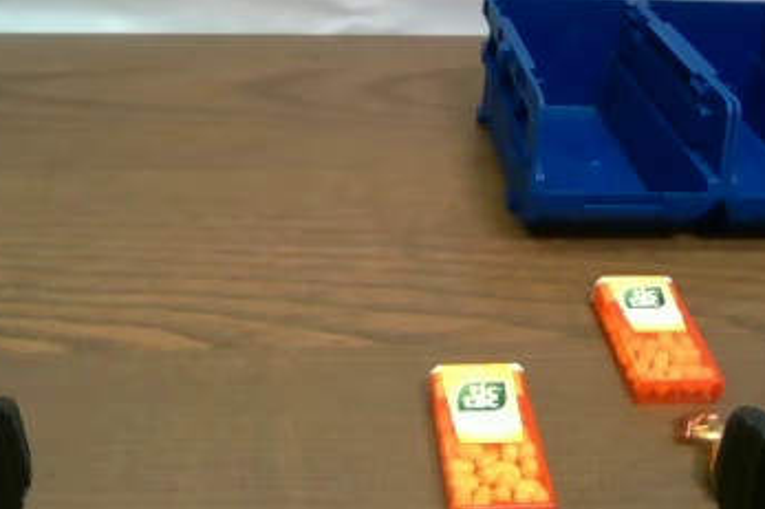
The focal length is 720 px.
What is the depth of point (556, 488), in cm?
26.5
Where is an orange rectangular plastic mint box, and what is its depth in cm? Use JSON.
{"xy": [488, 426], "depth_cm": 27.1}
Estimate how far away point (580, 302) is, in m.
0.348
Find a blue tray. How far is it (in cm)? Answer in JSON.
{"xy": [737, 113], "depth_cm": 35.2}
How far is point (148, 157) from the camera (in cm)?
44.7
